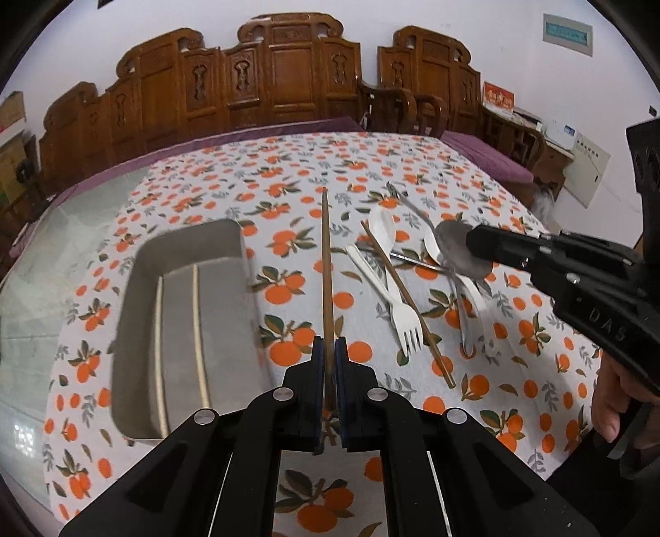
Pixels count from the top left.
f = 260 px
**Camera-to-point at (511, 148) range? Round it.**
That's 1.02 meters.

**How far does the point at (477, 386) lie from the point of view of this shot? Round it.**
I'd say 0.18 meters.

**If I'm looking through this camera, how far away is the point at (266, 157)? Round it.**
Looks like 0.50 meters.

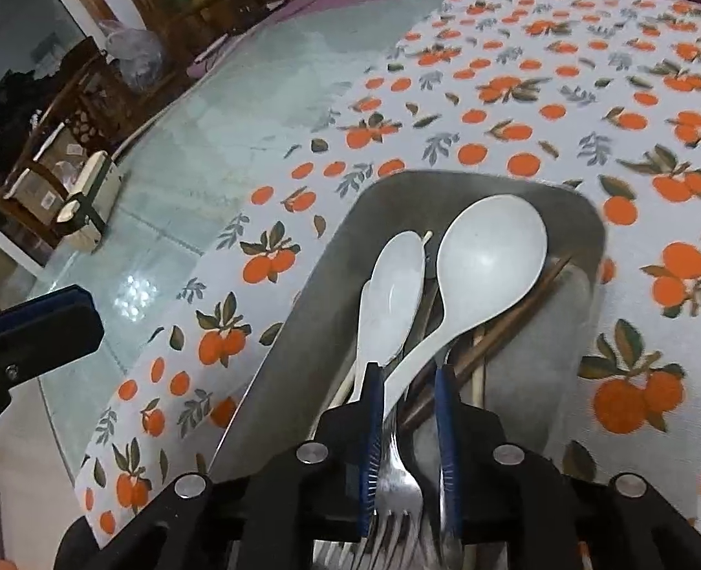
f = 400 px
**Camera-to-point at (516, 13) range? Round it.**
That's 0.37 meters.

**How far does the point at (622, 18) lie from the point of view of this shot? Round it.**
I'd say 0.29 meters.

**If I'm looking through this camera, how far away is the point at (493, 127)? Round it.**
Looks like 0.27 meters.

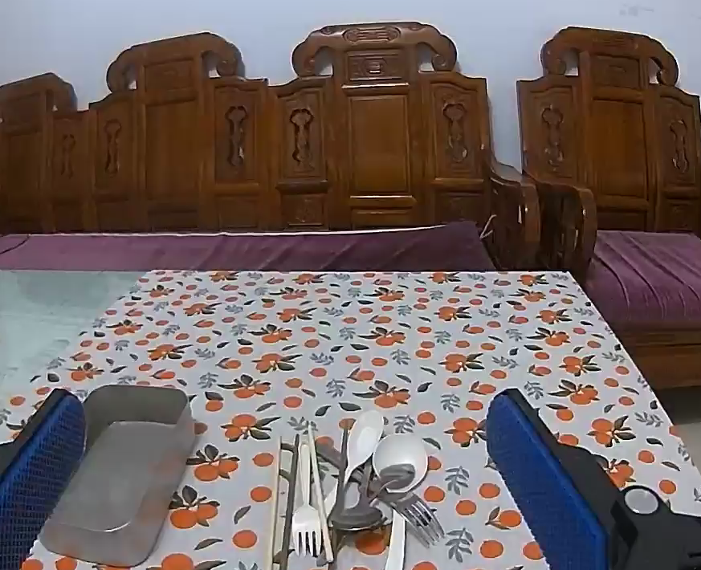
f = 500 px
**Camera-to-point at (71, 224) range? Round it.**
That's 1.65 meters.

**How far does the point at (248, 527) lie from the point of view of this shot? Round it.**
I'd say 0.40 meters.

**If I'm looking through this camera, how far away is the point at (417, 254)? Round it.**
Looks like 1.31 meters.

